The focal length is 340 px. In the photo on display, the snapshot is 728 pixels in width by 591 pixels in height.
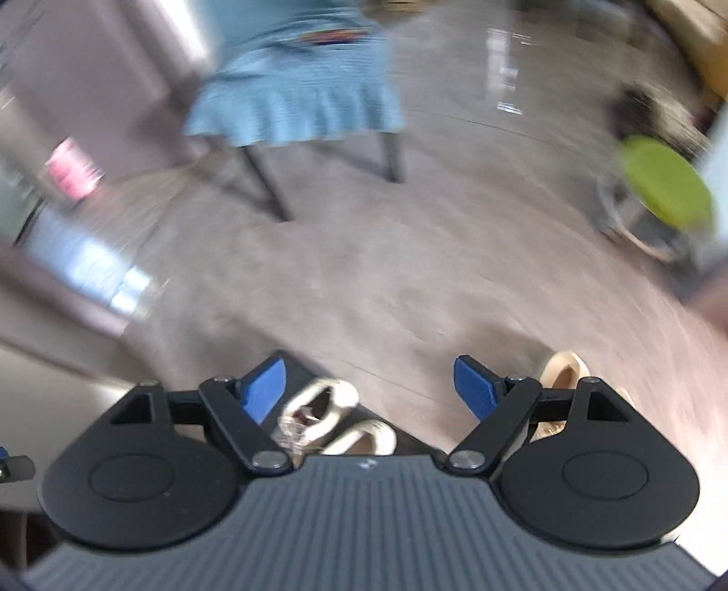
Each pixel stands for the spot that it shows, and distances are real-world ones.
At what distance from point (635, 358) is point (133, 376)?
4.104 ft

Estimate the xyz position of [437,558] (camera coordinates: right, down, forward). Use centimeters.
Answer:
(1.0, 3.7, 3.8)

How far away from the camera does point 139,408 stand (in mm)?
74

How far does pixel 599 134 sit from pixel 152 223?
1.60 m

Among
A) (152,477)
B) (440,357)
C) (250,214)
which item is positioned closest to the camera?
(152,477)

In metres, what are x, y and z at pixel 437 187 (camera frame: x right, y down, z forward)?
(0.172, -0.303, 0.851)

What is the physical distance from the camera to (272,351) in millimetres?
721

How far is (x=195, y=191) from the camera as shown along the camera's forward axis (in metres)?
1.01

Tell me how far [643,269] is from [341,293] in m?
0.77

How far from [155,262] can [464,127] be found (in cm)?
106.6

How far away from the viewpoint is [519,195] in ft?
2.65

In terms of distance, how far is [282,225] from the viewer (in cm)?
87.0

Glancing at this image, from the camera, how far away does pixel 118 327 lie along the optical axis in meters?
0.81

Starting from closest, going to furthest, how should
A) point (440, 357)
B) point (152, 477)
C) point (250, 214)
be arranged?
point (152, 477)
point (440, 357)
point (250, 214)

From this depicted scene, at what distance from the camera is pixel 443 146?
0.92m

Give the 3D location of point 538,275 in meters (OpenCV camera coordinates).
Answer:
(0.378, -0.061, 0.706)

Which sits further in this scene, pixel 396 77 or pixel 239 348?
pixel 396 77

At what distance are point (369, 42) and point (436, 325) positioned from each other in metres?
0.65

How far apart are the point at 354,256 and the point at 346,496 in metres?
0.76

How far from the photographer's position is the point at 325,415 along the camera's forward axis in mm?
563

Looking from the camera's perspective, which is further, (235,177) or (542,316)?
(235,177)

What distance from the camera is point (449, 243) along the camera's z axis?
77.3 centimetres

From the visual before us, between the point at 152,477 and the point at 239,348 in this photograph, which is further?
the point at 239,348
